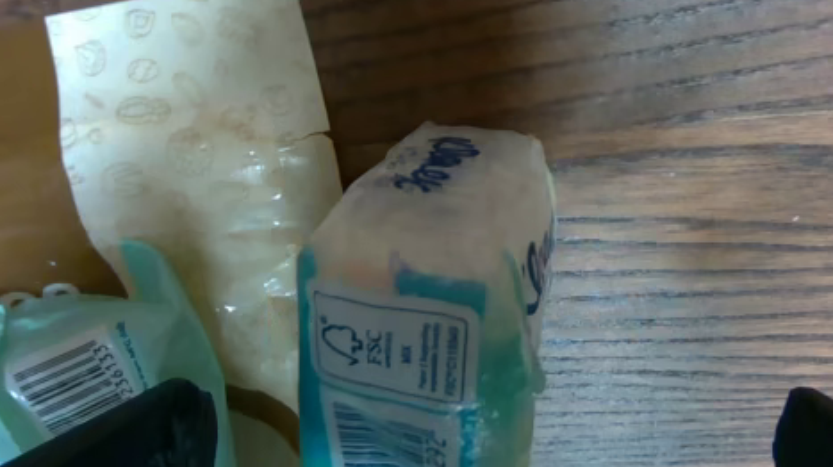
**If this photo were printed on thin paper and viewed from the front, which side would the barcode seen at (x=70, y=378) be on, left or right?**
left

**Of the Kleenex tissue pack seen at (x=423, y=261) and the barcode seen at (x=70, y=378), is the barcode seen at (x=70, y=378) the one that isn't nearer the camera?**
yes

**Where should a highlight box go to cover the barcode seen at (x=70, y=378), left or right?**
left

